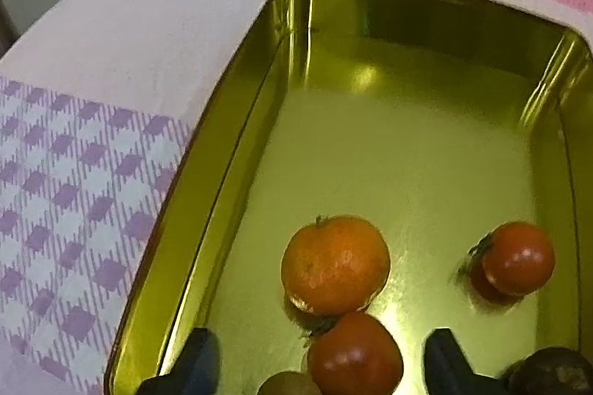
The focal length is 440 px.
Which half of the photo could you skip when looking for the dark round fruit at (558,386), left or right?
left
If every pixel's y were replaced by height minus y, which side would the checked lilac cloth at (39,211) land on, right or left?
left
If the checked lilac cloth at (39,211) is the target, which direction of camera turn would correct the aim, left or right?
left
